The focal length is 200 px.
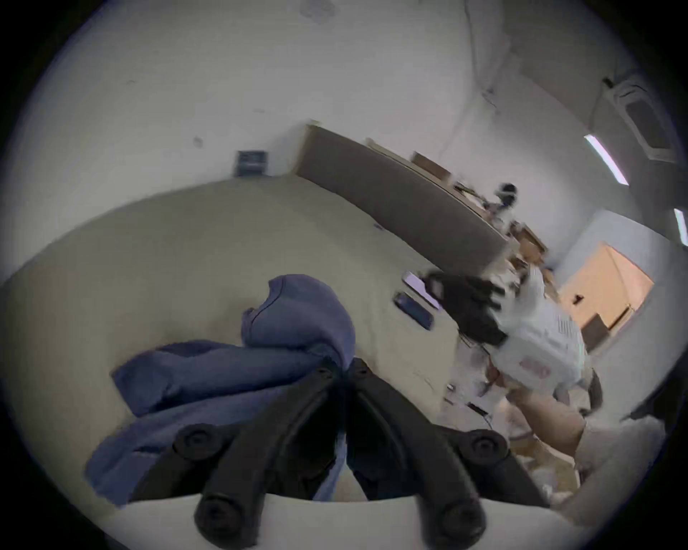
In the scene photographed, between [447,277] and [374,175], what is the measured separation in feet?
2.459

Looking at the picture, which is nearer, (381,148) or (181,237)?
(181,237)

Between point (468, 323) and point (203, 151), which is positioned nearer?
point (468, 323)

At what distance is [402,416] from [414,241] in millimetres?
852

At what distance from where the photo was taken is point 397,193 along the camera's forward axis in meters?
0.811

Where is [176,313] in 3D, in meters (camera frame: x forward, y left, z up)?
(0.309, 0.332, -0.075)

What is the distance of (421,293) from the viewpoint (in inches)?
26.94

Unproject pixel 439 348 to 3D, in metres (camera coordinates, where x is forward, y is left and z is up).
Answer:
(0.540, -0.282, -0.218)

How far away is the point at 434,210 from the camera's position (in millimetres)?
755

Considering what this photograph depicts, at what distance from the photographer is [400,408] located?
2.55 inches

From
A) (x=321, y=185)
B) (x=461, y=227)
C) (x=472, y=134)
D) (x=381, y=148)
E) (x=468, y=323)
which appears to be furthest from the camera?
(x=472, y=134)

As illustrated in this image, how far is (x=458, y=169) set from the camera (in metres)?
4.101

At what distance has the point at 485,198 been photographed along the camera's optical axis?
404.6 centimetres

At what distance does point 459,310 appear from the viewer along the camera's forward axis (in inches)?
8.07

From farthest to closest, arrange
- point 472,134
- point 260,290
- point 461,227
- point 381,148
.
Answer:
point 472,134
point 381,148
point 461,227
point 260,290

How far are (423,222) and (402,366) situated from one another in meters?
0.593

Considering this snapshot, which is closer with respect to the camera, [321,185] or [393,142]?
[321,185]

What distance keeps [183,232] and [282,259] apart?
31.3cm

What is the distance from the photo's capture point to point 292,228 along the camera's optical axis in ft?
2.141

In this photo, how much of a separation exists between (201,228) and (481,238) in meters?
0.992

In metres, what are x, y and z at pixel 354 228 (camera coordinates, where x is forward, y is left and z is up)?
(0.785, -0.039, 0.188)

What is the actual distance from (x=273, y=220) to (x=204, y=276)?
1.061 feet

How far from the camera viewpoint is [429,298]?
2.235 ft
